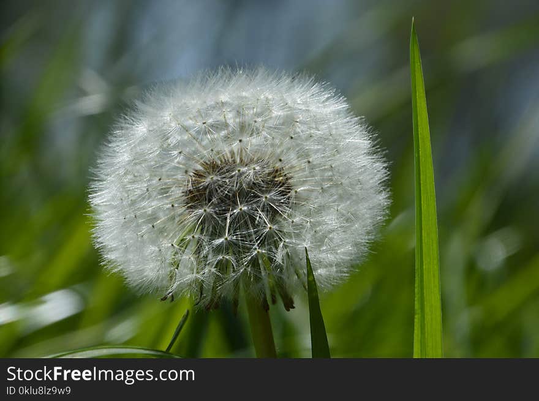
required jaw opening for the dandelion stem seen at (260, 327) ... 3 mm
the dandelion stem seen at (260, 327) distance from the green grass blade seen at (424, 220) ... 33 mm
